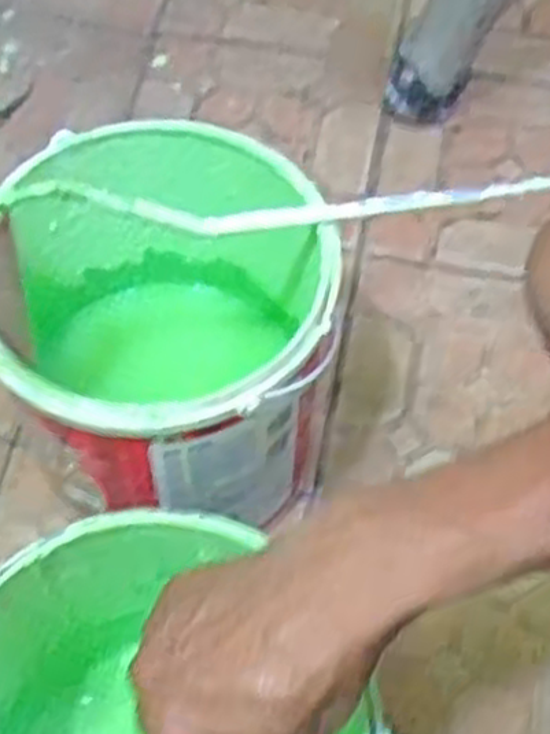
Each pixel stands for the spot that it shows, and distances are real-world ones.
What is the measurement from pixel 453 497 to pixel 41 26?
2.286 ft

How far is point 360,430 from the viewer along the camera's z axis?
2.143ft

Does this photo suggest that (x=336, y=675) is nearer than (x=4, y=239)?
Yes

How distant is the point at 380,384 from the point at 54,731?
309 millimetres

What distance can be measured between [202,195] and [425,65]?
0.953 feet

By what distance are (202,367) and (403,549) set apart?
36.2 centimetres

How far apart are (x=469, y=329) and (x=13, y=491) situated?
13.07 inches

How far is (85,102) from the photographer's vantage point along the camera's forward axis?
858 mm

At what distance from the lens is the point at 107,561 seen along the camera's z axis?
0.442 m

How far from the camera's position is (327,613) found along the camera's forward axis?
30.9cm

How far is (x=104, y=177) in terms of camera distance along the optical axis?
0.561m

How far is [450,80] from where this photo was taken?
0.778m

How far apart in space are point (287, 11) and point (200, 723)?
70.3 centimetres

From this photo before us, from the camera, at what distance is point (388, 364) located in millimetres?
687

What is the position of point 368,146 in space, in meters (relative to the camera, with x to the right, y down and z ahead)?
(0.071, -0.167, 0.798)

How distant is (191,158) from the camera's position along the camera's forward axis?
54.8 cm

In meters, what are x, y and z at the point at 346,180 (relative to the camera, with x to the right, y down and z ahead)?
(0.053, -0.138, 0.777)

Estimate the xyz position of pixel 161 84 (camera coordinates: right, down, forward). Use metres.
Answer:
(-0.094, -0.227, 0.840)

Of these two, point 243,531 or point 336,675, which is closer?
point 336,675

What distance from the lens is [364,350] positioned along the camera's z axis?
68.6 centimetres
